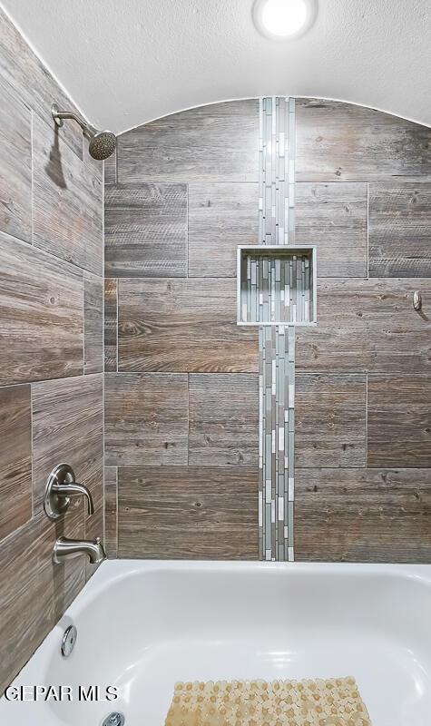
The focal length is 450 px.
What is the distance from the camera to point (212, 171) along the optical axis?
176 cm

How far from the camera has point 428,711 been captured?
1438 mm

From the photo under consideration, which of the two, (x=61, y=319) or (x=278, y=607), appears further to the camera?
(x=278, y=607)

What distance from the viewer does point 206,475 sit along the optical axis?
178cm

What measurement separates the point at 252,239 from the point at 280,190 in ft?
0.72

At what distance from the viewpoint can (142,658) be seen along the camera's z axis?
1651mm

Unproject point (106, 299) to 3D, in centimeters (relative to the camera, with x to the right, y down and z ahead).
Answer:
(-43, -25, 179)

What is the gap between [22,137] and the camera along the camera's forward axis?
119 cm

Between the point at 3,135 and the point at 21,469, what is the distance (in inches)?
33.0

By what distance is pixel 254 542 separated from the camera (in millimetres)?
1778

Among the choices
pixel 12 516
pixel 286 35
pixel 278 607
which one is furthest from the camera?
pixel 278 607

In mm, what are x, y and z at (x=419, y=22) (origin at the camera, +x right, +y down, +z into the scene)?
(590, -984, 1303)

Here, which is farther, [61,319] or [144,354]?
[144,354]

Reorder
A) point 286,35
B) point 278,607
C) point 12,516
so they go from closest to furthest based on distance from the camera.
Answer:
point 12,516, point 286,35, point 278,607

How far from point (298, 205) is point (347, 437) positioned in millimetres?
923

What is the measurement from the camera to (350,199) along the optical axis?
1.74 m

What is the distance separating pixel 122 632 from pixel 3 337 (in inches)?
46.9

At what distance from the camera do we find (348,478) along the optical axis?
1759 millimetres

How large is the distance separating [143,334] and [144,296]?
15cm

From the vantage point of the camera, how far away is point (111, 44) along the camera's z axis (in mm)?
1345

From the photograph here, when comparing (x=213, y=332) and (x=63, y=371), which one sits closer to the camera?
(x=63, y=371)

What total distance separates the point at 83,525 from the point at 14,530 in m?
0.48

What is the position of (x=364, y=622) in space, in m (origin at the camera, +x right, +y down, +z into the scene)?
(0.57, 1.00, 1.73)
